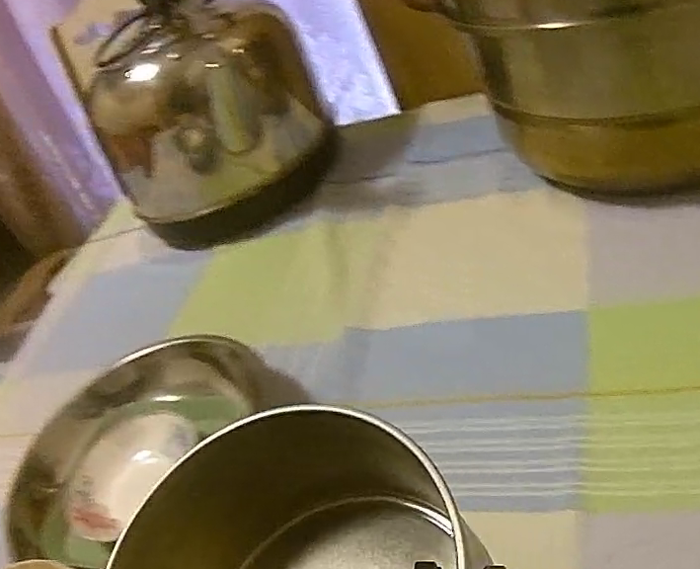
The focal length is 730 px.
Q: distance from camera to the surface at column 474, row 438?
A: 39.4 cm.
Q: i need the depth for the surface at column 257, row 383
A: 46.4 cm.
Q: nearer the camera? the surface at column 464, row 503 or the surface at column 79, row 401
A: The surface at column 464, row 503.
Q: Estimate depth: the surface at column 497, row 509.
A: 35.0 cm.
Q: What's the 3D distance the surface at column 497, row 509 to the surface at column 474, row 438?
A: 5.2 cm.
